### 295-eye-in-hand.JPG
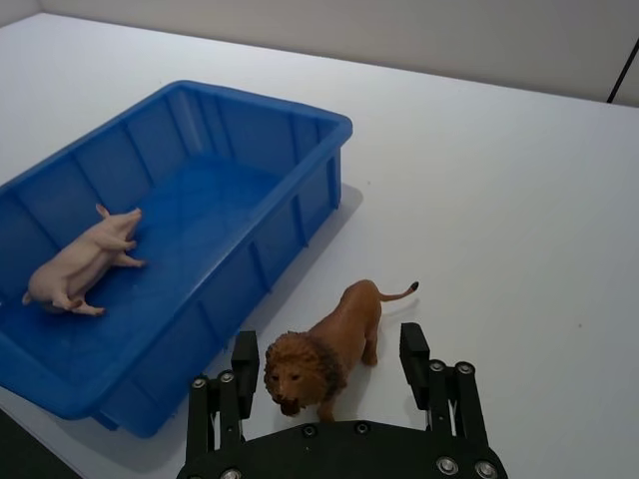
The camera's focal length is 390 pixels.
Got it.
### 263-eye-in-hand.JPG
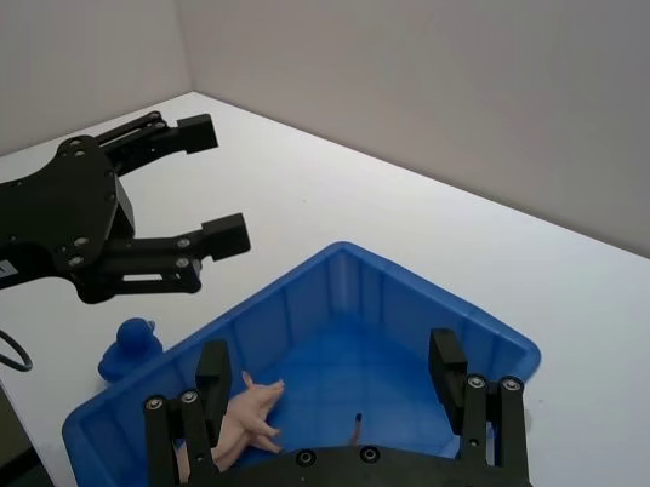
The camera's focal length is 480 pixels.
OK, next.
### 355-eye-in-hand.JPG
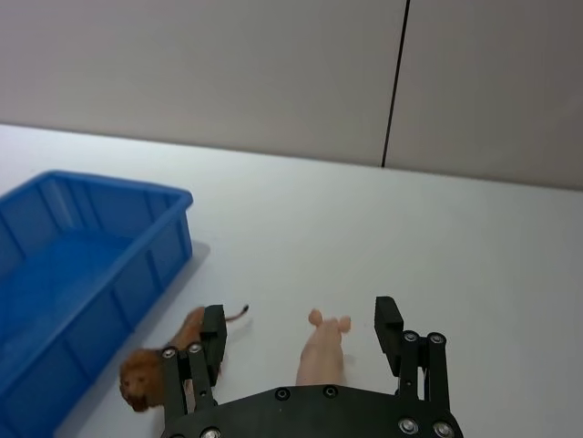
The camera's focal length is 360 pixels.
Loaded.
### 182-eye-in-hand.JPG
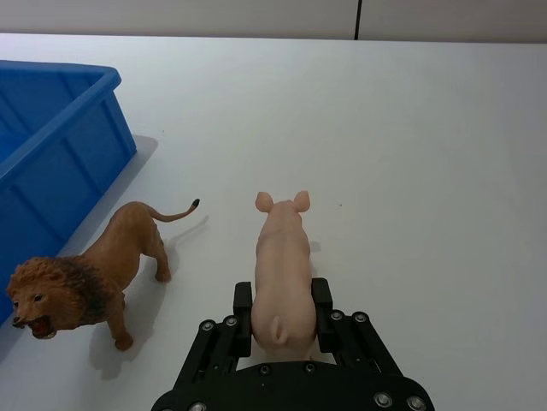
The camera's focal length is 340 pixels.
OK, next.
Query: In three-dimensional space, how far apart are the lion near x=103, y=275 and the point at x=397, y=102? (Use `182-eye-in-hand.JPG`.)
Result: approximately 0.296 m
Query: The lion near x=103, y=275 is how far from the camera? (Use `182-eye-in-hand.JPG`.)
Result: approximately 0.157 m
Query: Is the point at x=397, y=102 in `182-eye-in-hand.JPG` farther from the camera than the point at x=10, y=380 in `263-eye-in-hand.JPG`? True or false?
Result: false
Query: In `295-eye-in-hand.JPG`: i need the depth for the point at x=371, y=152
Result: approximately 0.373 m
